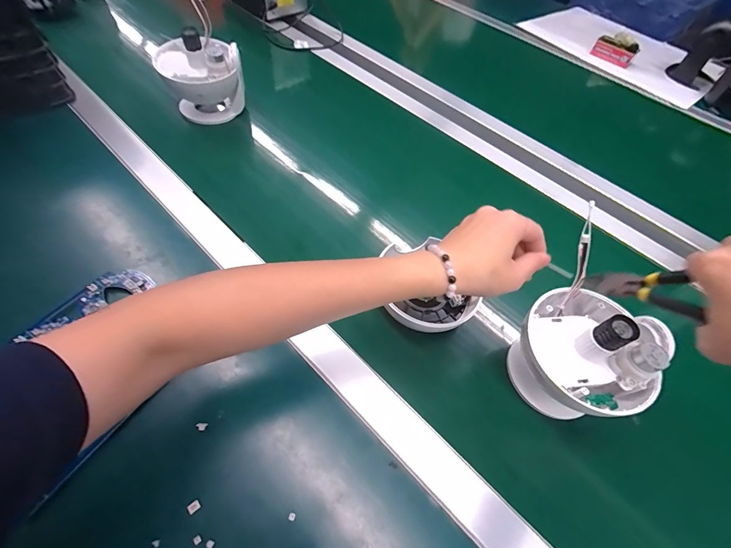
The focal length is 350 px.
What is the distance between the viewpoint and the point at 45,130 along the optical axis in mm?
540

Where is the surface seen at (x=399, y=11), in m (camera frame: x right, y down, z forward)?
(0.138, -1.060, 1.407)

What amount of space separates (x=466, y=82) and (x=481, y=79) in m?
0.077

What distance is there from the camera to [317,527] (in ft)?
0.885

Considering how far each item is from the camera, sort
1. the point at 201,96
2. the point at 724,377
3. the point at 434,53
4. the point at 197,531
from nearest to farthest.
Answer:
the point at 197,531 → the point at 724,377 → the point at 201,96 → the point at 434,53

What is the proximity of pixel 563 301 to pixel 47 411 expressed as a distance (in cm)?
39.2

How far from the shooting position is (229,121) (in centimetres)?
57.2

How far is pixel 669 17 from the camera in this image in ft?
5.345

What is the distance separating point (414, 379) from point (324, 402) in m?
0.167

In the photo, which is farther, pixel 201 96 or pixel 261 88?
pixel 261 88

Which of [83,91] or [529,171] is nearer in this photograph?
[83,91]

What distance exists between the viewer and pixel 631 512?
1.190 feet

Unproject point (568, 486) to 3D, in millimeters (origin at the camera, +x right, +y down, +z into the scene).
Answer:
(243, 255, 408)

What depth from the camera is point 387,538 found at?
269 millimetres

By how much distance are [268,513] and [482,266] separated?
0.254 metres

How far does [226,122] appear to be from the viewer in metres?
0.571

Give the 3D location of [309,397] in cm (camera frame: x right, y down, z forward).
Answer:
(-5.3, 11.8, 32.8)

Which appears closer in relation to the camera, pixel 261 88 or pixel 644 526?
pixel 644 526

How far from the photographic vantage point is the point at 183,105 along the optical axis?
0.574 meters

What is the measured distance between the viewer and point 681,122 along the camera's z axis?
0.917 m

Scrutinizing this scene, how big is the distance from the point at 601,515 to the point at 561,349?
8.91 inches

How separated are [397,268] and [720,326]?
0.192 m

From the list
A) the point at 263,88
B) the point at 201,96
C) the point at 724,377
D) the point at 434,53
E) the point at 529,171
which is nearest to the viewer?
the point at 724,377
